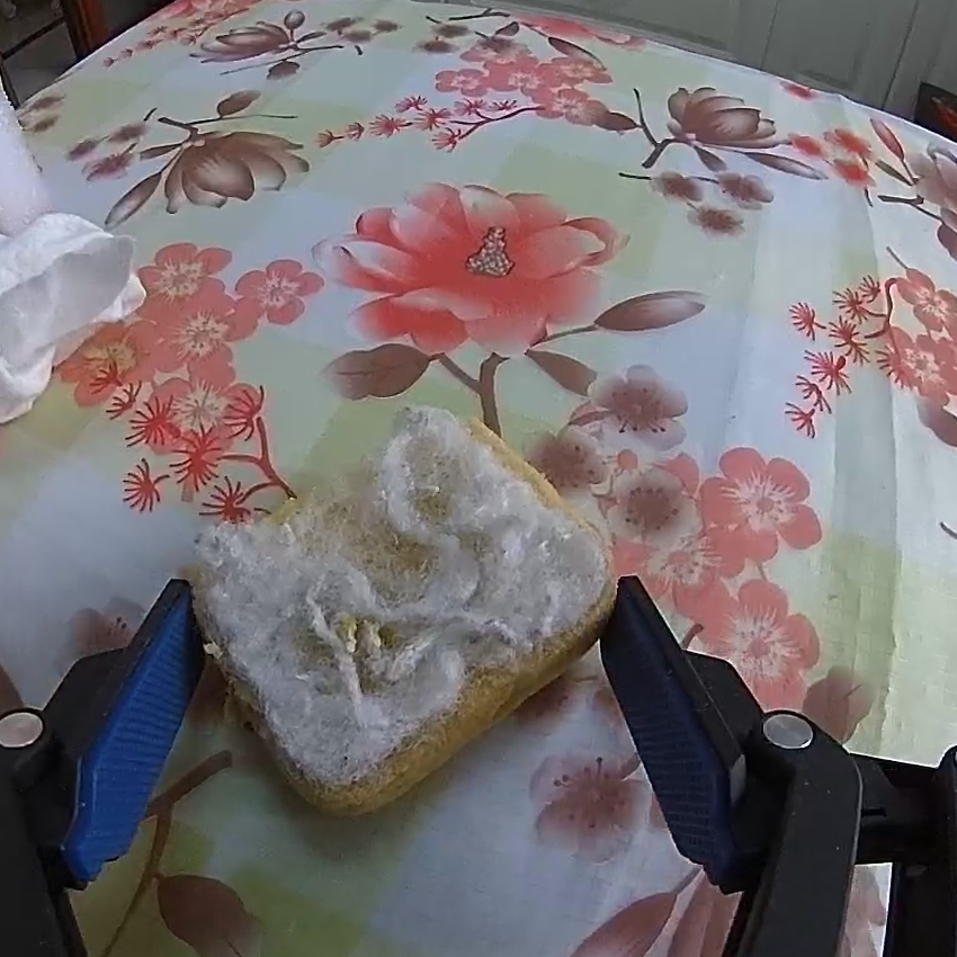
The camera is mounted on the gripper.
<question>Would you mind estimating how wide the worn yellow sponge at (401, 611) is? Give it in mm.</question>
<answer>61</answer>
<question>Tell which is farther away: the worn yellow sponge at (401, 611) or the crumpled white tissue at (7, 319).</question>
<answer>crumpled white tissue</answer>
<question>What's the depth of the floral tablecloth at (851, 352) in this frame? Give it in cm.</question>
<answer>16.6</answer>
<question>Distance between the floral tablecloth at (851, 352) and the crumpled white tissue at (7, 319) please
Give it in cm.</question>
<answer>21.9</answer>
